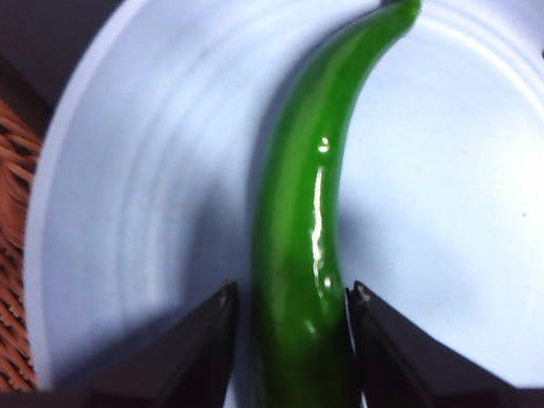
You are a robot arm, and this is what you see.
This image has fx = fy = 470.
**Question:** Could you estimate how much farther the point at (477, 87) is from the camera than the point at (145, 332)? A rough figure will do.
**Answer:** About 2 in

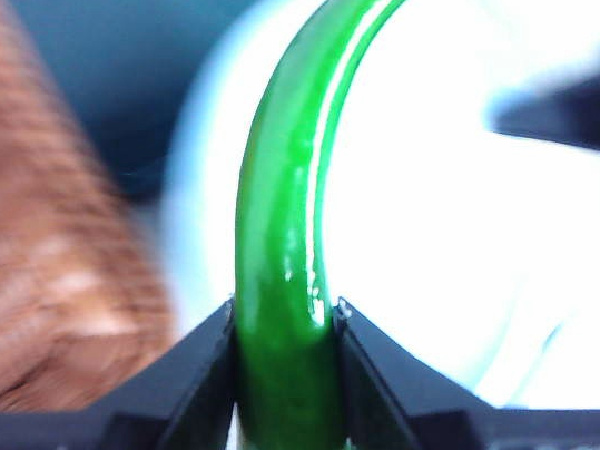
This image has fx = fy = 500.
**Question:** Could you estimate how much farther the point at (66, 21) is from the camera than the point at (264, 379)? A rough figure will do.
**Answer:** About 8 in

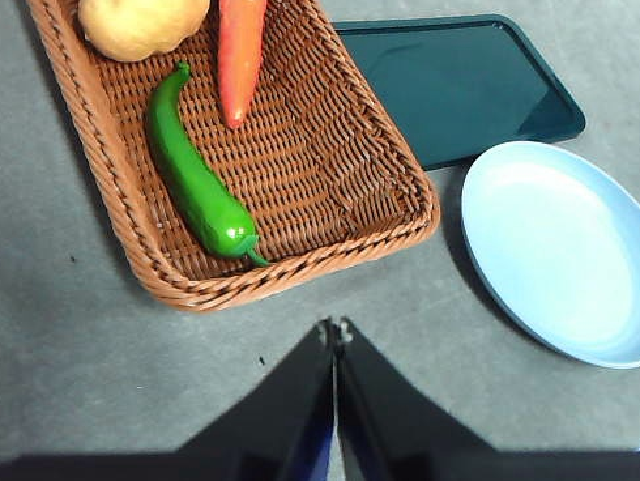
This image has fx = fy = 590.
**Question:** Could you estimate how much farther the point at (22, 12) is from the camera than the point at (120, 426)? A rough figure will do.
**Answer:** About 4 in

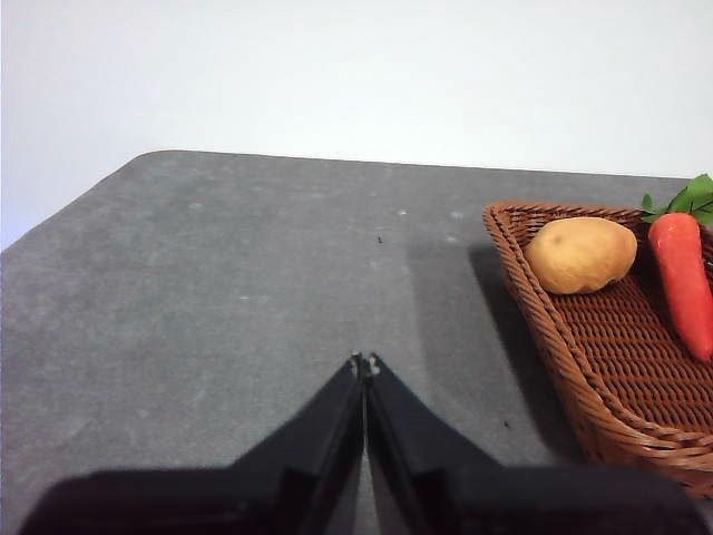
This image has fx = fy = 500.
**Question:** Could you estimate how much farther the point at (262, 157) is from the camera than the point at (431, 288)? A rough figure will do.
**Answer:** About 12 in

